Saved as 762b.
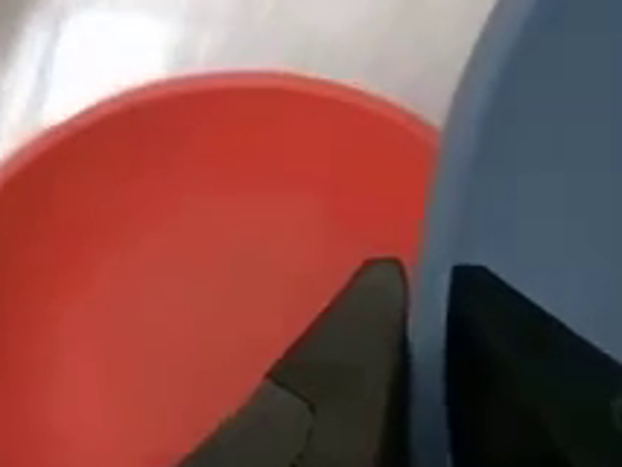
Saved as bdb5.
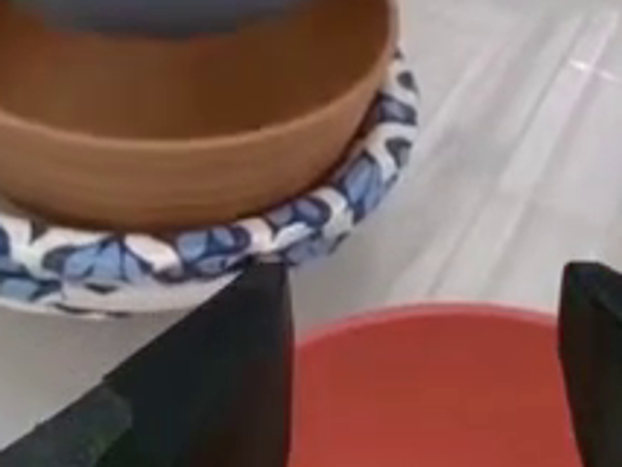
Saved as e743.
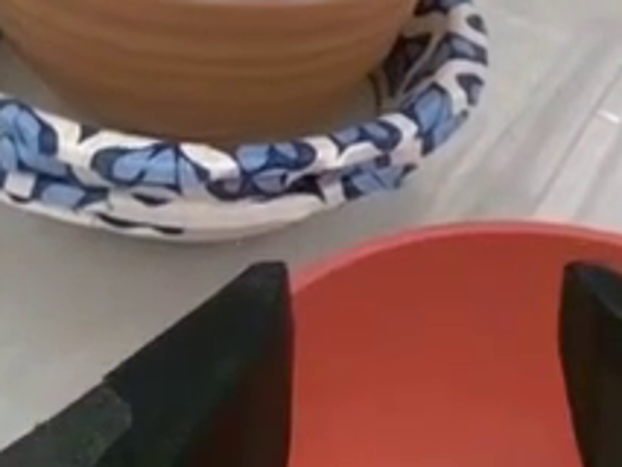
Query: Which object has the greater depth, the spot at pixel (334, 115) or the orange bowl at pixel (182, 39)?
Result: the spot at pixel (334, 115)
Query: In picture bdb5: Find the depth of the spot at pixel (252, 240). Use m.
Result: ~0.267m
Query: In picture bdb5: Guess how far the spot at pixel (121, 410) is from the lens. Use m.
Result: ~0.072m
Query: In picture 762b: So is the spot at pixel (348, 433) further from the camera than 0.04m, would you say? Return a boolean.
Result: true
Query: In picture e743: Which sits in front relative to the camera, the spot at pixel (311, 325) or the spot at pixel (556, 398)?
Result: the spot at pixel (311, 325)
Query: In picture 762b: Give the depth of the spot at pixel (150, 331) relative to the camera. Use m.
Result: ~0.245m
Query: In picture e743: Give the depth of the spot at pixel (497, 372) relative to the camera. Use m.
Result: ~0.228m
